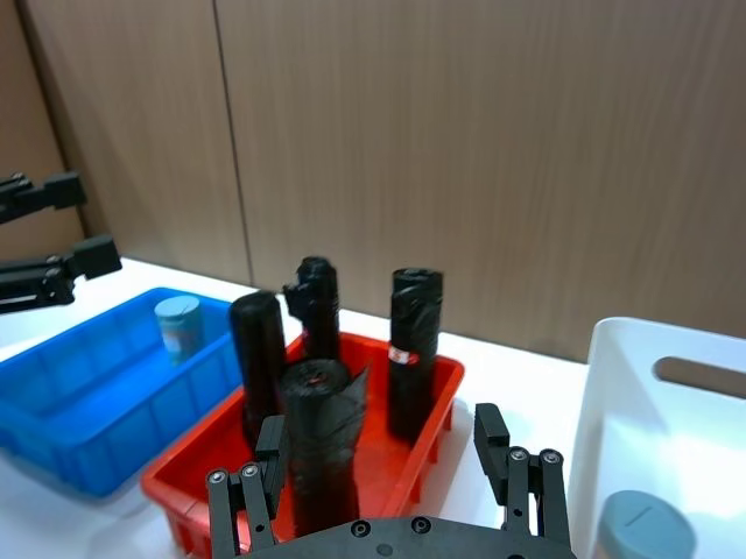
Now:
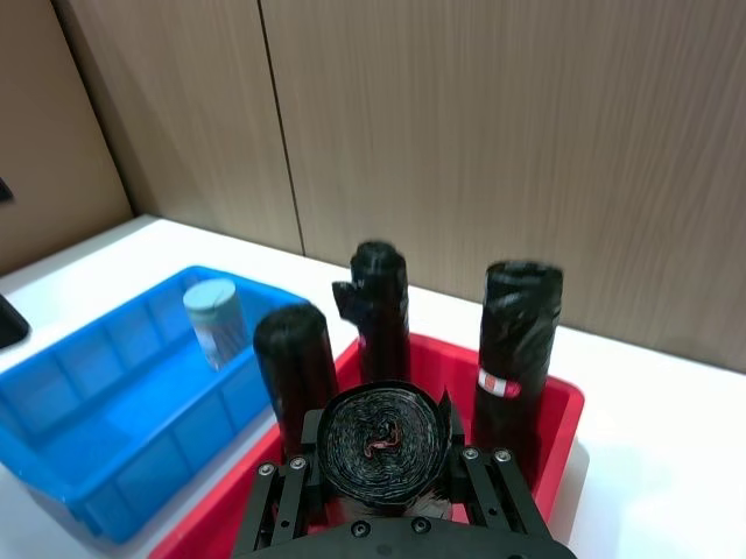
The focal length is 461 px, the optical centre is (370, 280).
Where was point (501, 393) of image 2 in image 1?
[405, 361]
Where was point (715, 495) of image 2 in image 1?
[558, 439]
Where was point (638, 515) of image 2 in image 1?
hidden
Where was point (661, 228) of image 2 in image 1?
[523, 256]
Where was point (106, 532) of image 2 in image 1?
[92, 487]
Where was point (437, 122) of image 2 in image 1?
[363, 178]
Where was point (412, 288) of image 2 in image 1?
[344, 310]
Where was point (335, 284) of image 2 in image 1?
[284, 287]
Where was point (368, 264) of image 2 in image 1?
[310, 272]
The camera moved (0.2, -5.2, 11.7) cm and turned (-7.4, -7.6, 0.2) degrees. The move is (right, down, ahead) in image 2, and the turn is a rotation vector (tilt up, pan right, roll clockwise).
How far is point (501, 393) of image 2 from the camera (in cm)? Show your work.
In image 1: (405, 361)
Lens distortion: small
Corrected for the turn = (405, 361) rotated by (7.4, 7.6, -0.2) degrees = (467, 301)
Disparity in y = 301 - 393 = -92 px
Pixels from centre = 301 - 280 = 21 px
Depth = (focal length * move down - pixels from centre * move ahead) / disparity = (461 * (-5.2) - 21 * 11.7) / (-92) = (-2397.2 - 245.7) / (-92) = -2642.9 / (-92) = 28.7 cm
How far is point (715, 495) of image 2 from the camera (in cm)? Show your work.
In image 1: (558, 439)
Lens distortion: small
Corrected for the turn = (558, 439) rotated by (7.4, 7.6, -0.2) degrees = (626, 382)
Disparity in y = 382 - 495 = -113 px
Pixels from centre = 382 - 280 = 102 px
Depth = (focal length * move down - pixels from centre * move ahead) / disparity = (461 * (-5.2) - 102 * 11.7) / (-113) = (-2397.2 - 1193.4) / (-113) = -3590.6 / (-113) = 31.8 cm
